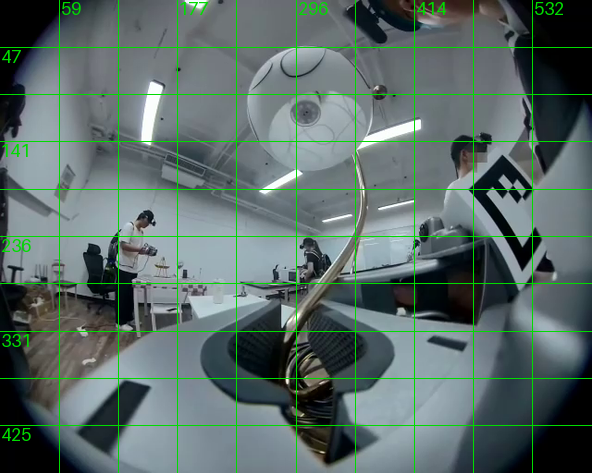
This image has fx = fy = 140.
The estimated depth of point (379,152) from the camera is 279 cm.
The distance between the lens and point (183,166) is 215 cm.
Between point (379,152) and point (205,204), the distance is 450 cm.
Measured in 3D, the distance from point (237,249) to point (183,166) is 246 cm.
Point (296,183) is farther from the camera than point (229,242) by 59 cm.
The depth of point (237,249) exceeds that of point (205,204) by 60 cm.
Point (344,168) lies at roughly 346 cm from the camera.
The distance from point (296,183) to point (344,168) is 147 cm.
